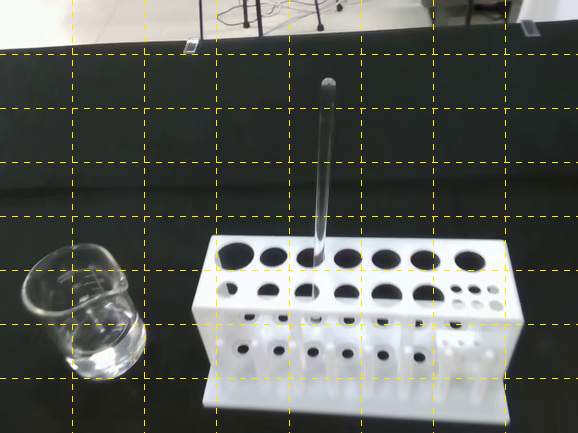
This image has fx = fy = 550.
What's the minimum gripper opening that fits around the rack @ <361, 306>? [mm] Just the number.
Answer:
135
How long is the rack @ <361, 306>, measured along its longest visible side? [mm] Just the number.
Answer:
226
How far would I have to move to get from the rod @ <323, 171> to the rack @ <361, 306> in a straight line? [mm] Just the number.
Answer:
103
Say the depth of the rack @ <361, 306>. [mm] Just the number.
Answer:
382
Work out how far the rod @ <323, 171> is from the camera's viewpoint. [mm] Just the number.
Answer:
344
